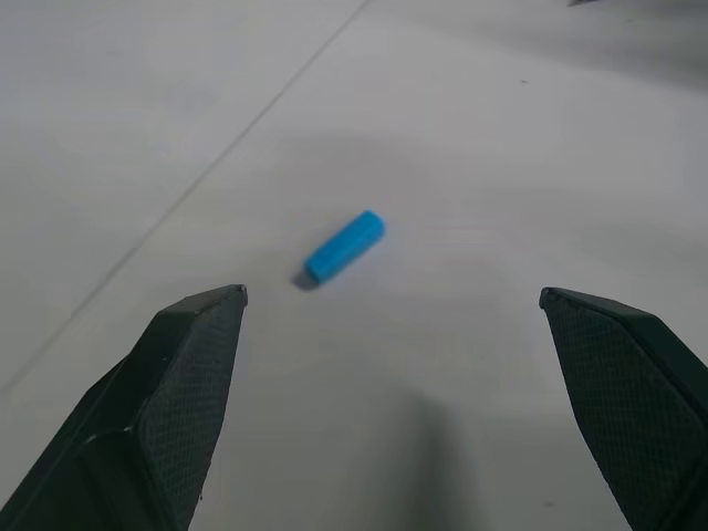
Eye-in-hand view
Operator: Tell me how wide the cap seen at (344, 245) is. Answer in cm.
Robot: 1.2 cm.
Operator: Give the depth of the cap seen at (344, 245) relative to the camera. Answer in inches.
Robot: 6.1 in.
